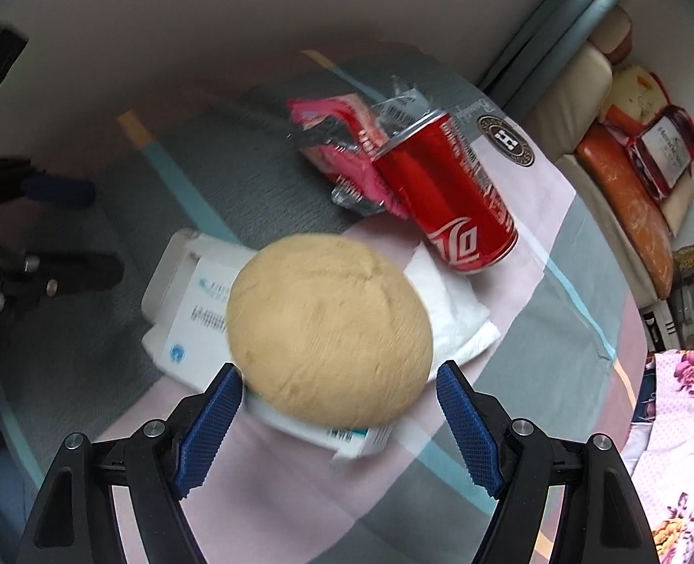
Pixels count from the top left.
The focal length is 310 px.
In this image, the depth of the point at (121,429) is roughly 12.0cm.
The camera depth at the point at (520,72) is 65.8cm.
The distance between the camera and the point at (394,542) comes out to 13.5cm.
